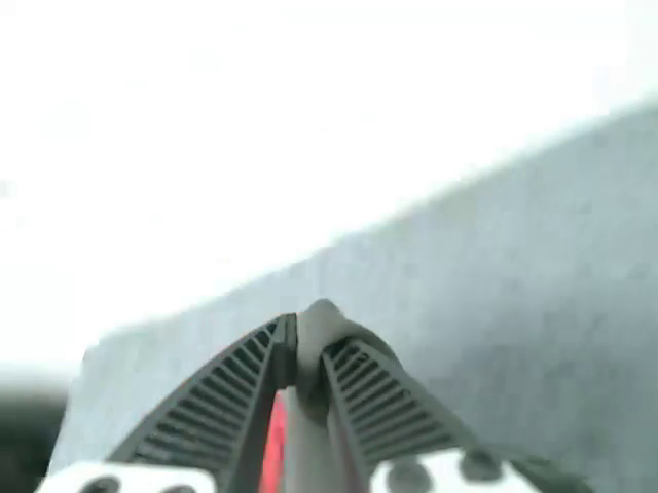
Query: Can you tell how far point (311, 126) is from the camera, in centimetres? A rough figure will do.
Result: around 44 centimetres
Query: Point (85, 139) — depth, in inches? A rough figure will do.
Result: around 17 inches
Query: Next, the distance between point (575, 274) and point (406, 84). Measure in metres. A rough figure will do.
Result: around 0.22 metres
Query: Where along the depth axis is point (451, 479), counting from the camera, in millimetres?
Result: around 72 millimetres
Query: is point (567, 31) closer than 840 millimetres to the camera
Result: yes
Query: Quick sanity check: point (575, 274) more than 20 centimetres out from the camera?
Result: yes
